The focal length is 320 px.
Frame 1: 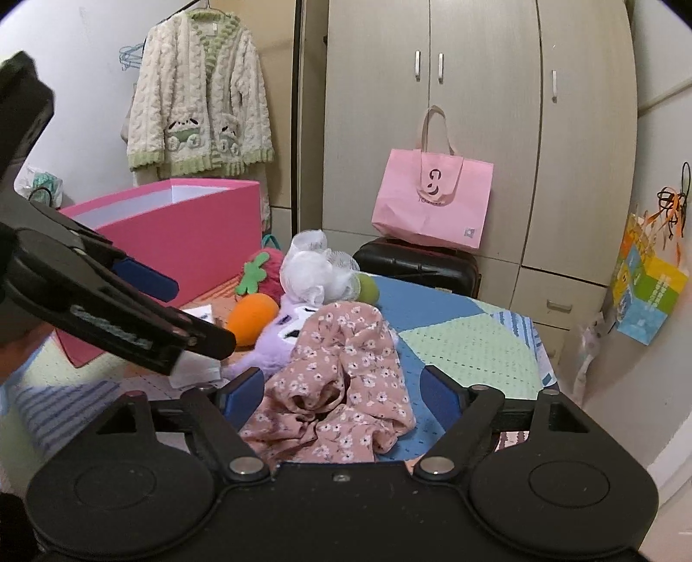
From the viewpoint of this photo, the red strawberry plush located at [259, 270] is 30.3 cm away.
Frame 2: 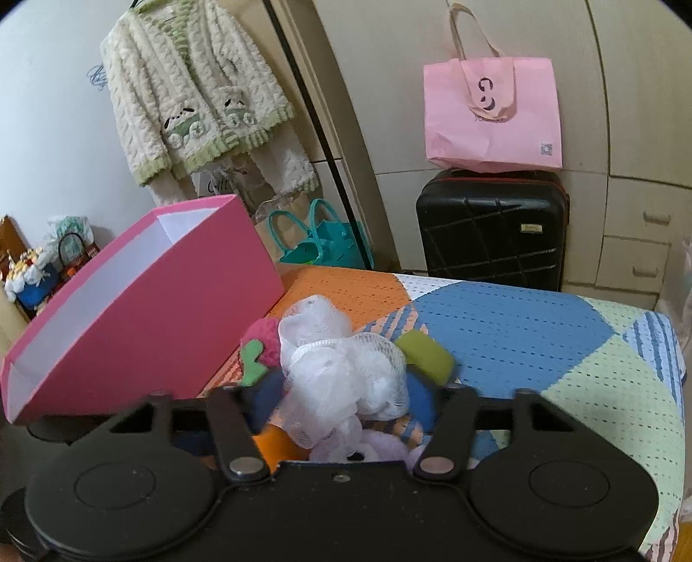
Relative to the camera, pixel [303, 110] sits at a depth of 98.3 cm.
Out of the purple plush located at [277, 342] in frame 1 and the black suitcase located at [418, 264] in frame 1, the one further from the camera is the black suitcase.
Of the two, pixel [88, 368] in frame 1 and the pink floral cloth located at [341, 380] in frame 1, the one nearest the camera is the pink floral cloth located at [341, 380] in frame 1.
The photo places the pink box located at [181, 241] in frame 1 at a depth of 29.4 cm.
